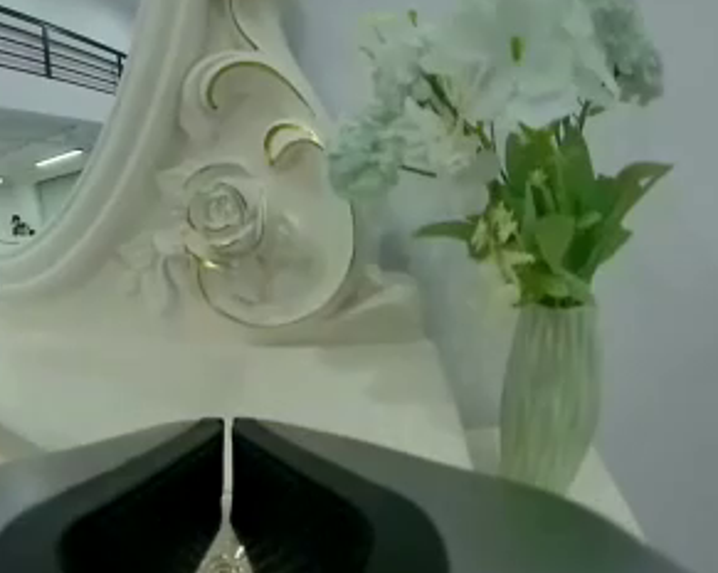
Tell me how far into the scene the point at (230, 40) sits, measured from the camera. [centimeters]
19.8
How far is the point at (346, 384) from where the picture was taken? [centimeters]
21.0
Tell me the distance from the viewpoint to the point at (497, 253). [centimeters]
13.6
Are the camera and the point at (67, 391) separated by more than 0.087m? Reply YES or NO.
YES
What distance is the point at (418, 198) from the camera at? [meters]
0.284
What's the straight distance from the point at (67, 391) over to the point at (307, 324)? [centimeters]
16.5
